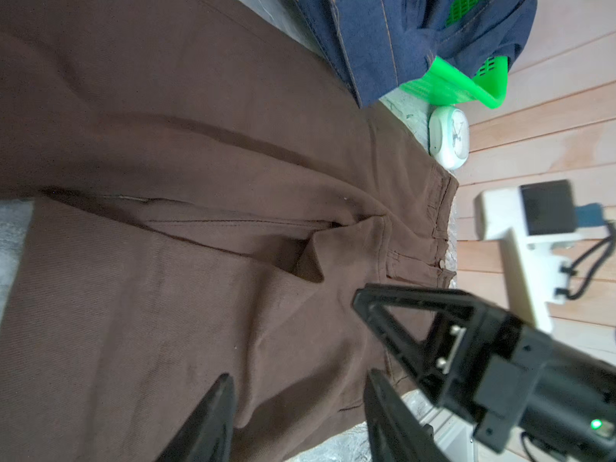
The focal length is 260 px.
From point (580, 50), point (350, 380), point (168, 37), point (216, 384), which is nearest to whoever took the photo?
point (216, 384)

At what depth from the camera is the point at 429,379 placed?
0.546 feet

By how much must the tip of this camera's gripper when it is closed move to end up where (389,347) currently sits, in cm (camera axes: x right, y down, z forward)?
(6.1, 2.3, 9.0)

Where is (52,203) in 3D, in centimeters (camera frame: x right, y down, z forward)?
(-15.0, -1.5, 14.7)

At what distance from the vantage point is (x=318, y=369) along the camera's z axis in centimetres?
28.8

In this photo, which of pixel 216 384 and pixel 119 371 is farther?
pixel 119 371

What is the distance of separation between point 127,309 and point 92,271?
34mm

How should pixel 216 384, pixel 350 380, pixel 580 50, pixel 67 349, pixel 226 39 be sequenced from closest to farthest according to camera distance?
pixel 216 384
pixel 67 349
pixel 226 39
pixel 350 380
pixel 580 50

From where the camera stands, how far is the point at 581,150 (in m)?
0.482

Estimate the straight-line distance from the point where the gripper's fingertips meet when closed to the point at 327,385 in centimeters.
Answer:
22.3

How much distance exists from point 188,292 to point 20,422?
0.109 m

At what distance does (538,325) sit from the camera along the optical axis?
0.521ft

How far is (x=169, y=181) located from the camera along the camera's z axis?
0.568 ft

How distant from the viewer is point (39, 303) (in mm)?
139

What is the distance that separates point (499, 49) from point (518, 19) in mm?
38

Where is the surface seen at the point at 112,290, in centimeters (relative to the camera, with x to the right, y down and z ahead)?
(-12.8, 3.6, 16.3)

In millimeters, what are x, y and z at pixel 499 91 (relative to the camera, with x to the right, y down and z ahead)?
(307, -209, 435)

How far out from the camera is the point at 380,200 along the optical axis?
0.369 m

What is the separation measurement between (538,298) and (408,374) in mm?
91

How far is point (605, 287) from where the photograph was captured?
469 mm

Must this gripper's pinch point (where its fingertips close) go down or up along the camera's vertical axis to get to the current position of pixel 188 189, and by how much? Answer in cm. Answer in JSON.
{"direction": "up", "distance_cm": 8.1}

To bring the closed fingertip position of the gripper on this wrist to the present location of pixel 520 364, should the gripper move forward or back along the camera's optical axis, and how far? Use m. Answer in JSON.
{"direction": "forward", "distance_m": 0.045}

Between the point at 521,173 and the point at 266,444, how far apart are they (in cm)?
63.4

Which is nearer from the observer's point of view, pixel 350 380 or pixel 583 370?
pixel 583 370

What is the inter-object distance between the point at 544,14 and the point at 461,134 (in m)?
0.259

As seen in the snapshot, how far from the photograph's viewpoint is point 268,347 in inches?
9.88

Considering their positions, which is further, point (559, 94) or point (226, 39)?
point (559, 94)
